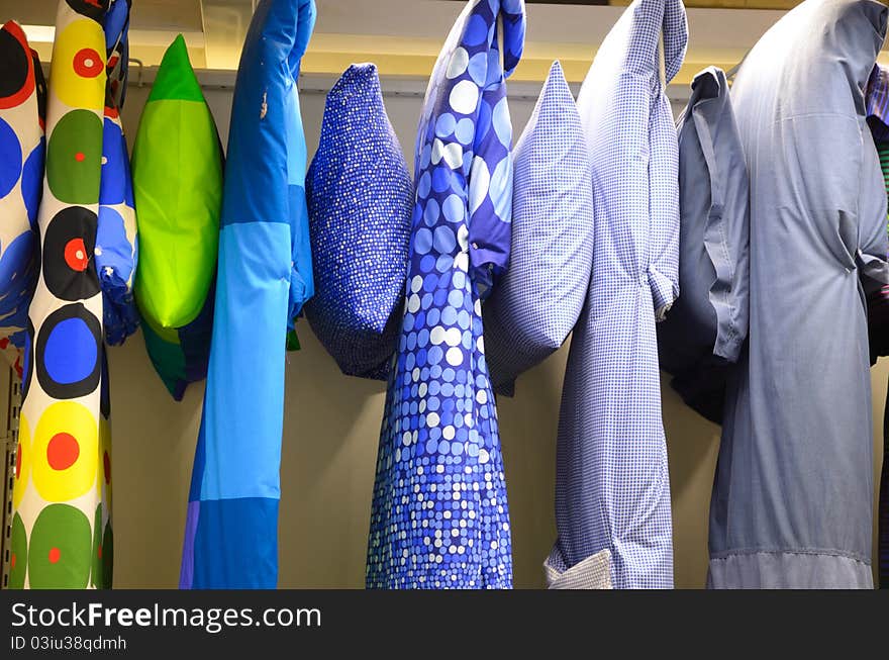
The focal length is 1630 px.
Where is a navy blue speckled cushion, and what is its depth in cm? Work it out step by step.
Location: (360, 227)
Edges: (357, 67), (363, 376)
Apparent span = sqrt((363 - 357)**2 + (376 - 67)**2) = 309 px
Actual span ~ 53.0 cm
Distance from the camera = focal length * actual span / apparent span = 1630 * 53.0 / 309 = 279.6 cm
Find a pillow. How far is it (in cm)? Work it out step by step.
Location: (178, 222)
Edges: (178, 37), (178, 398)
Apparent span = 398 - 37 = 361 px
Actual span ~ 60.0 cm
Distance from the camera = focal length * actual span / apparent span = 1630 * 60.0 / 361 = 270.9 cm
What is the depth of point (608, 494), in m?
2.631
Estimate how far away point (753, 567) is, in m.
2.661
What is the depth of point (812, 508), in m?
2.615
